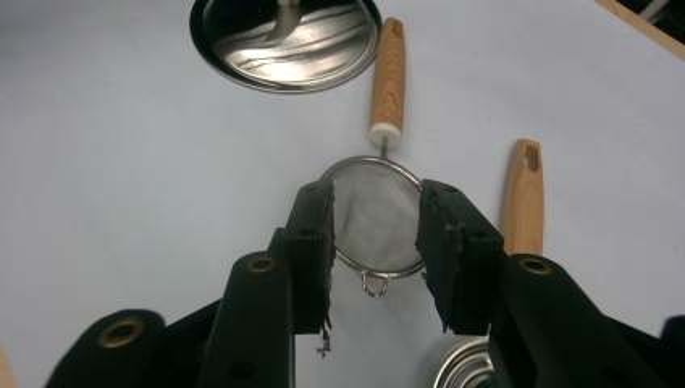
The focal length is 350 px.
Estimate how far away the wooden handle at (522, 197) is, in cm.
20.8
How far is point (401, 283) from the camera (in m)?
0.195
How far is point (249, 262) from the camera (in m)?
0.073
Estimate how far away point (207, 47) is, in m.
0.252
